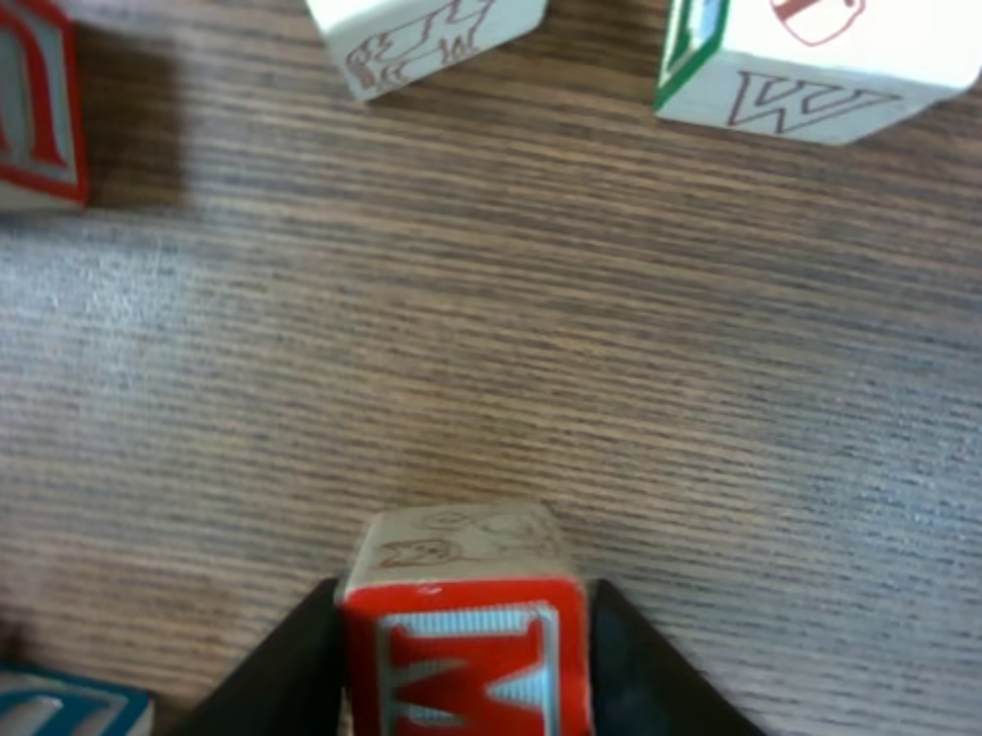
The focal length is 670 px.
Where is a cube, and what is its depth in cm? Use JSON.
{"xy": [463, 600], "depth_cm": 8.1}
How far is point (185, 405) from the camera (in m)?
0.109
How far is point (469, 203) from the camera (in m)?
0.106
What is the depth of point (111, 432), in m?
0.109
